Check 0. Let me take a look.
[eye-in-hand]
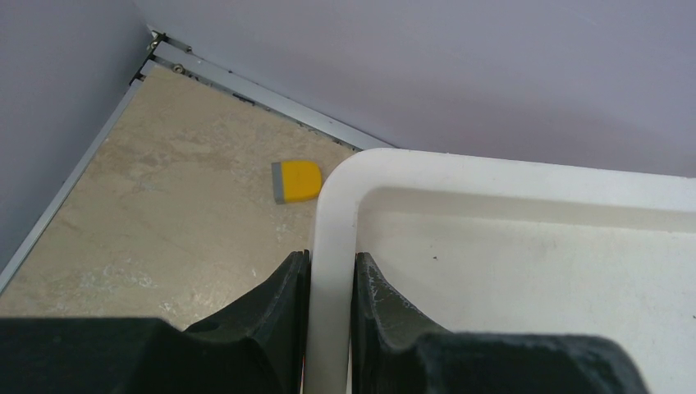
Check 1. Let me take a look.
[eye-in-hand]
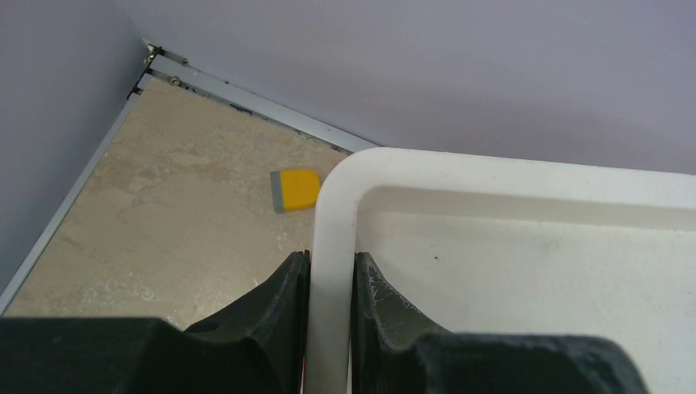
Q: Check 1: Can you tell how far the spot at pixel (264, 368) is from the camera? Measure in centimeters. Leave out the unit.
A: 7.5
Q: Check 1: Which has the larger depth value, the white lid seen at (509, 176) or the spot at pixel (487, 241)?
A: spot at pixel (487, 241)
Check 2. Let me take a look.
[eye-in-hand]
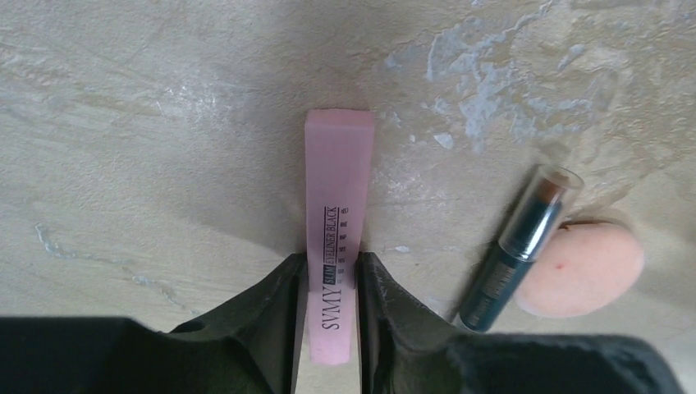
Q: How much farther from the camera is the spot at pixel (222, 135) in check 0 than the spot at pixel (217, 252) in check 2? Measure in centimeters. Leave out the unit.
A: 26.2
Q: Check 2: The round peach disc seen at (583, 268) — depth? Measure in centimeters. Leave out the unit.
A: 15.6
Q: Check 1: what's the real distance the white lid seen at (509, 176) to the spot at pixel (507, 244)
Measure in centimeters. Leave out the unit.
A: 4.4
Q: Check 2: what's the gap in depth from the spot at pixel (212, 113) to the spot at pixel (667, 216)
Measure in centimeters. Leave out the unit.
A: 4.5
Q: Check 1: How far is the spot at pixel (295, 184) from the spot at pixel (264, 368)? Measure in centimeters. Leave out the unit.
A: 32.0
